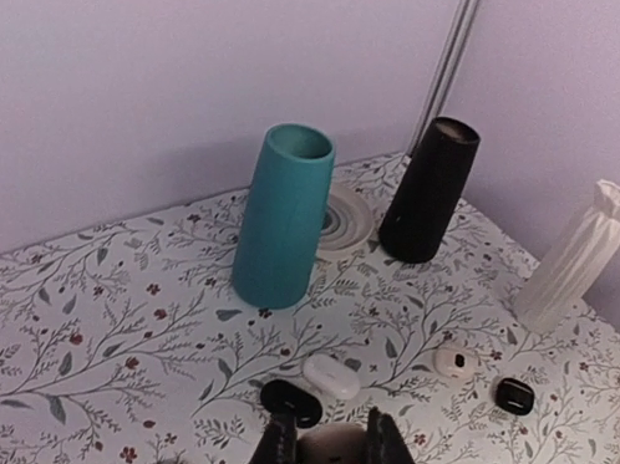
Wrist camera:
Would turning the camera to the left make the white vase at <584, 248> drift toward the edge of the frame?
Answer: yes
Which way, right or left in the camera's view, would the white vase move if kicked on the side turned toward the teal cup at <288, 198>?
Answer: right
